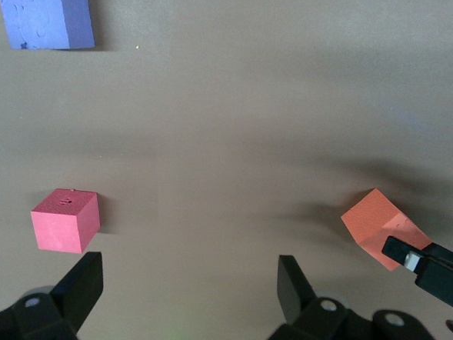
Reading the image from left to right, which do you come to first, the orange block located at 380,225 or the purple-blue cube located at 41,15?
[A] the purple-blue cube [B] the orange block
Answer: [A]
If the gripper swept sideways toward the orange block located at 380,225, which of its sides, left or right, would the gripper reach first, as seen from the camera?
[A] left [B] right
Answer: [A]
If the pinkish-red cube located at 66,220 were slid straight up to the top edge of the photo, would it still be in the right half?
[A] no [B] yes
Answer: [A]
